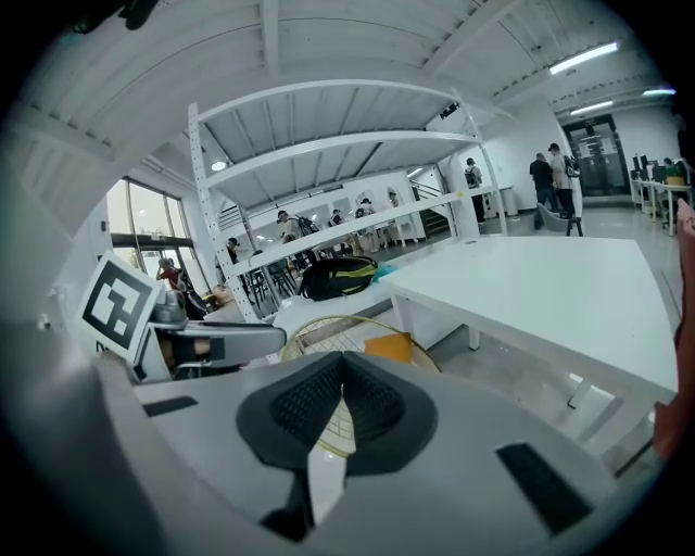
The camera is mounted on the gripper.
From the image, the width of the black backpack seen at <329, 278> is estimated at twenty-one centimetres.
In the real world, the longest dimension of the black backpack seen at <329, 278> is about forty-two centimetres.
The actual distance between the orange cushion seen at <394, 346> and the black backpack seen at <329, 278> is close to fifty centimetres.
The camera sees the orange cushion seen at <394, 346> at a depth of fifty-five centimetres.
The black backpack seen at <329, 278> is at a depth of ninety centimetres.
